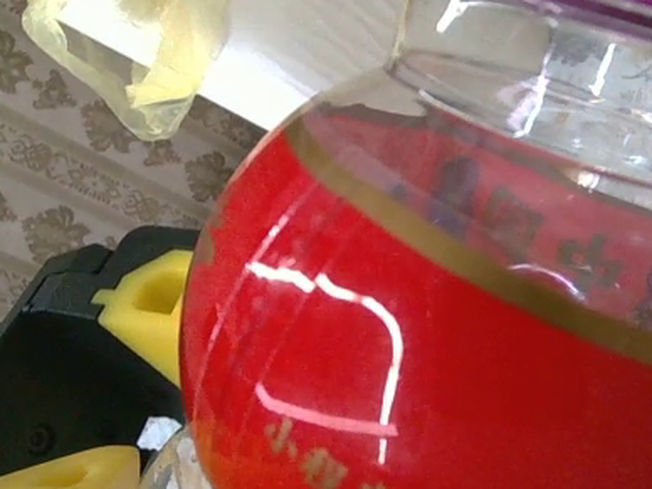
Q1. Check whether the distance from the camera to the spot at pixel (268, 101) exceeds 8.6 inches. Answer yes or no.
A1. Yes.

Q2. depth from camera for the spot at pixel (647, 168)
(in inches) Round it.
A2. 2 inches.

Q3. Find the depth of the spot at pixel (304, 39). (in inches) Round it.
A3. 16 inches.

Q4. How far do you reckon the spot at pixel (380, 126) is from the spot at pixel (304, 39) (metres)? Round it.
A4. 0.35 metres.

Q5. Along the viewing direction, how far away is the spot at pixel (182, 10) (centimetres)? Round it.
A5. 37 centimetres.

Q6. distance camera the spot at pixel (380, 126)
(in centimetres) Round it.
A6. 6 centimetres.

